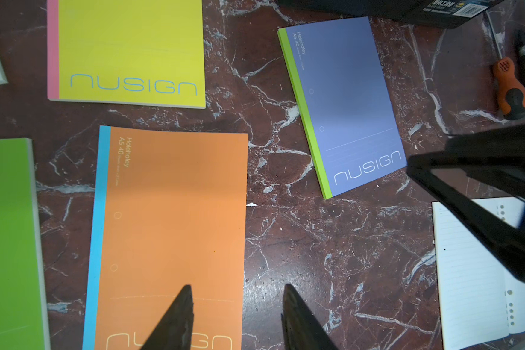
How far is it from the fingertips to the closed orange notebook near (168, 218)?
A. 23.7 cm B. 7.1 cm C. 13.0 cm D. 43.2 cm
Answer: C
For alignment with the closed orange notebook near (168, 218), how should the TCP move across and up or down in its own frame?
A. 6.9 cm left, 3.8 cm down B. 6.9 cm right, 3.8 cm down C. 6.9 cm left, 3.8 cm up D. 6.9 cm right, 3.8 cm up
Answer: A
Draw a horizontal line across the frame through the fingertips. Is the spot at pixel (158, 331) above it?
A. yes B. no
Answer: B
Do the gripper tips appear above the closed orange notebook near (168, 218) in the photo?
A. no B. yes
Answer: A
